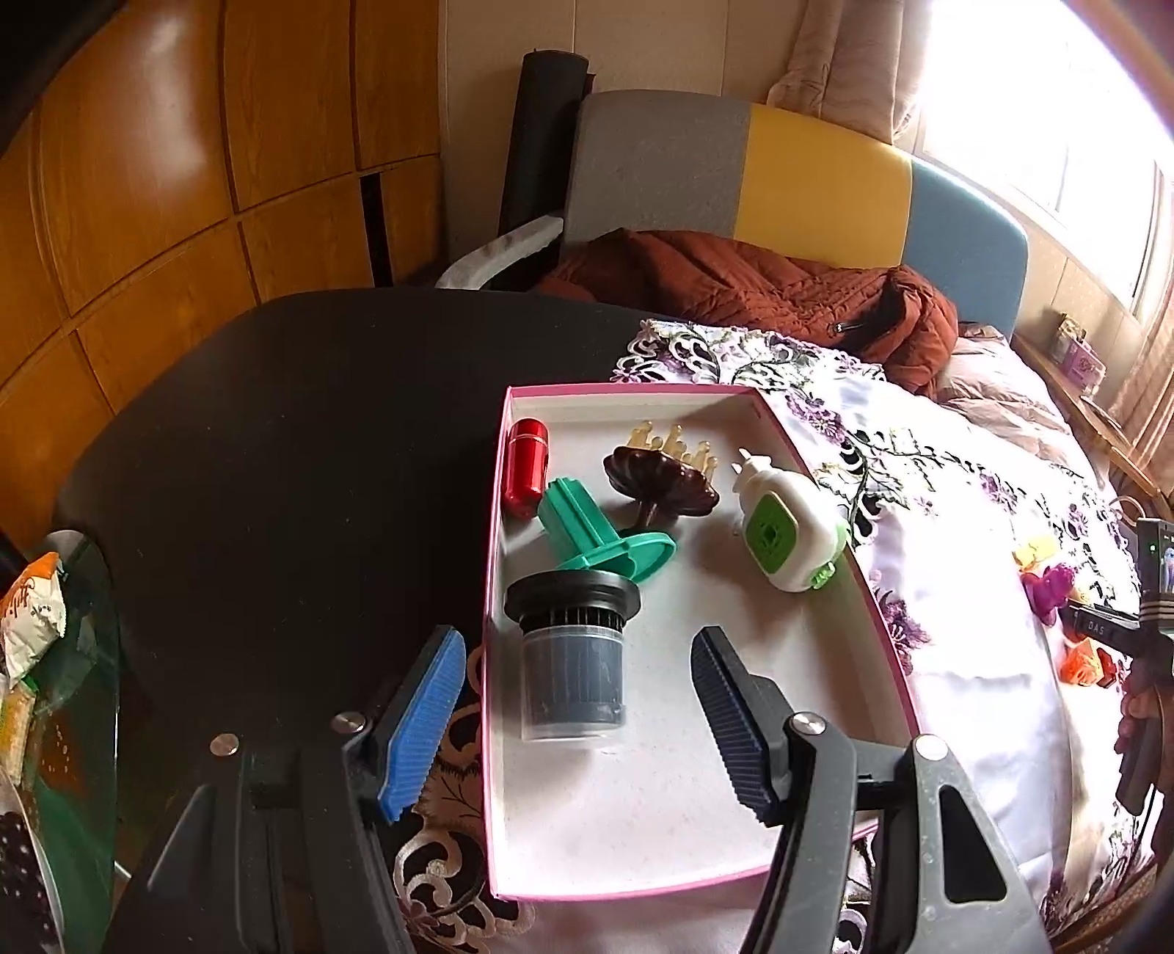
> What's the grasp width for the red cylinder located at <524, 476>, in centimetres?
~2.6 centimeters
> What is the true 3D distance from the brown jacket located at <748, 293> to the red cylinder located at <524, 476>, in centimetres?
~56.9 centimeters
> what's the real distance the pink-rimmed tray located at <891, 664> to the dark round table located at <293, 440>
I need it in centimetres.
~43.8 centimeters
